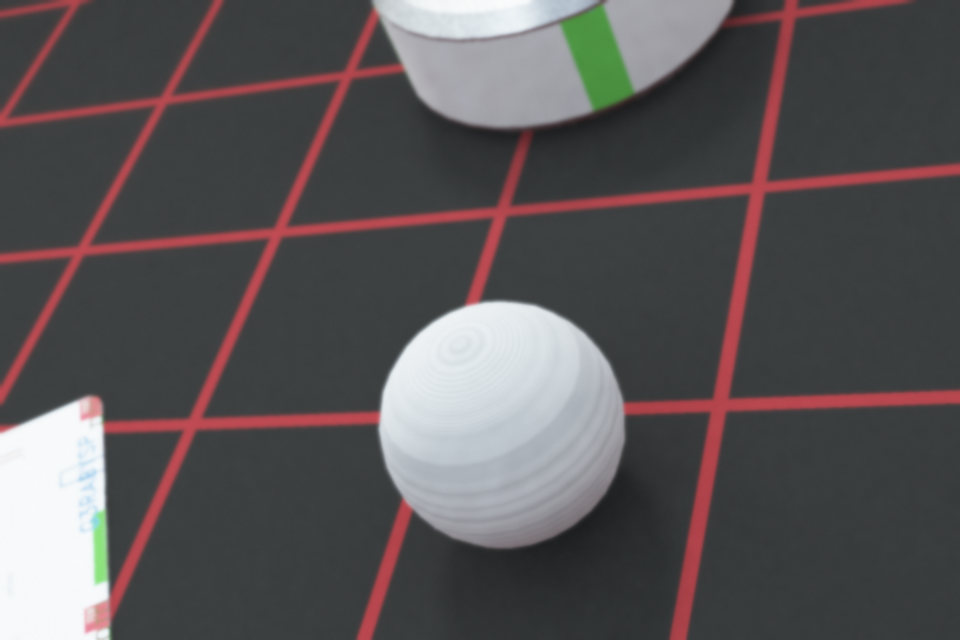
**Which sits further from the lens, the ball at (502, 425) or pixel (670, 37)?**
pixel (670, 37)

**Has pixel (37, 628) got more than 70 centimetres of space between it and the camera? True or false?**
false

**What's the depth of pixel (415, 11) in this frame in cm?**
Maybe 35.3 centimetres.

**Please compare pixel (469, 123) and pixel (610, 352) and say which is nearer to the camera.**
Looks like pixel (610, 352).

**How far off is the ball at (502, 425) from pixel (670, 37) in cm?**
Around 13.1 centimetres.

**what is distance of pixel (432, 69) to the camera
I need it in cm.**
The depth is 36.0 centimetres.

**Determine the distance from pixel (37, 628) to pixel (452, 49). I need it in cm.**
The distance is about 15.1 centimetres.

